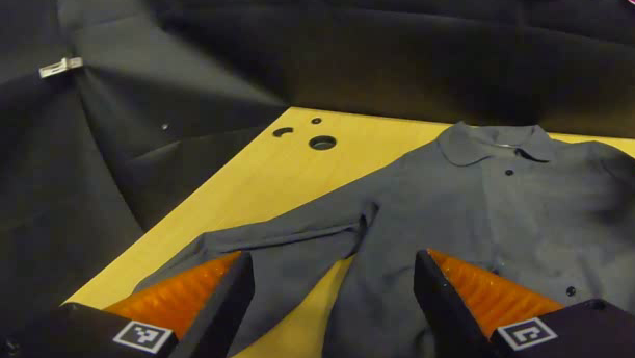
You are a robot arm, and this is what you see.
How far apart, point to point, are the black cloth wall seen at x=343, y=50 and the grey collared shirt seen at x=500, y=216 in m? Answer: about 0.418 m
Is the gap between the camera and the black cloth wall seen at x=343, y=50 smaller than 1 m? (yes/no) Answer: yes
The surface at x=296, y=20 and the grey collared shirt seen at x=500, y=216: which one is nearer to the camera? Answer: the grey collared shirt seen at x=500, y=216
